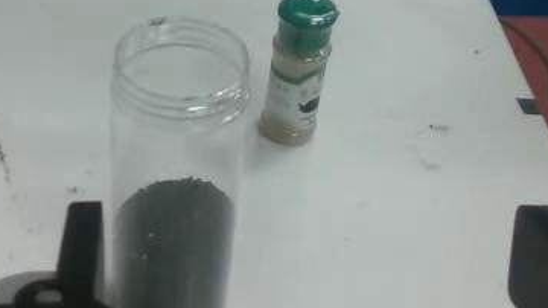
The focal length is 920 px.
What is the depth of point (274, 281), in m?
0.535
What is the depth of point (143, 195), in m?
0.428
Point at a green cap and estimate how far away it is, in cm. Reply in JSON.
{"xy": [308, 16], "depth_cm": 57.1}
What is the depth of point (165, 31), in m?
0.429
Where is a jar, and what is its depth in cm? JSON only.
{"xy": [180, 173], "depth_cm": 41.5}
